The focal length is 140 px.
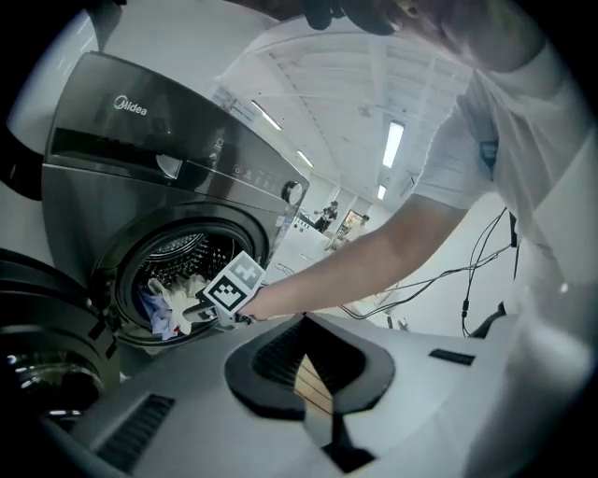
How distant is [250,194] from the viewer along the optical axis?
0.278 meters

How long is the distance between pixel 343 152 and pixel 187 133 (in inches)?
160.31

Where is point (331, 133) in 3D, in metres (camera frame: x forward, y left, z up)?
(2.762, -0.703, 2.547)

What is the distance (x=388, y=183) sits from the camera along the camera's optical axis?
3.366 meters

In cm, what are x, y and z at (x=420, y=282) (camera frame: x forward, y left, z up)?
(156.9, -164.0, -54.3)

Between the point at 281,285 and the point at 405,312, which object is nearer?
the point at 281,285

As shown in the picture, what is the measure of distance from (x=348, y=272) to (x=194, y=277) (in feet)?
1.711

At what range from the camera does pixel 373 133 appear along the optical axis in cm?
203.0

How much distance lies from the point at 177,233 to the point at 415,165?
340.4 centimetres

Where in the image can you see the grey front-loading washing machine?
[141, 141]

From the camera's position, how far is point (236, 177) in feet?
0.755

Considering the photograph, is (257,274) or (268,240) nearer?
(257,274)

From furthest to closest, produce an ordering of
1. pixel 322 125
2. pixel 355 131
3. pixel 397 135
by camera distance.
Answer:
pixel 322 125, pixel 355 131, pixel 397 135

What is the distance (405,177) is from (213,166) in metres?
3.792

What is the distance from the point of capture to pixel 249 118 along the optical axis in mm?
282

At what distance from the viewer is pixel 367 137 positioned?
2214 mm

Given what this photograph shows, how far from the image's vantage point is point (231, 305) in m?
0.207

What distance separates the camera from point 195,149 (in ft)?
0.490
